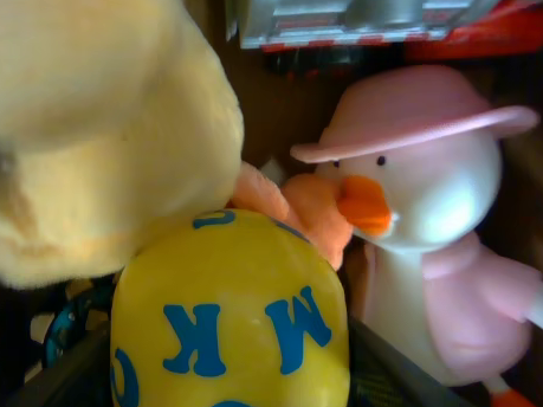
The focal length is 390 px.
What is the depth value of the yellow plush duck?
Around 76 millimetres
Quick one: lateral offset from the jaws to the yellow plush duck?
24 millimetres to the left
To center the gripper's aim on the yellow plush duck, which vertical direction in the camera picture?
Up
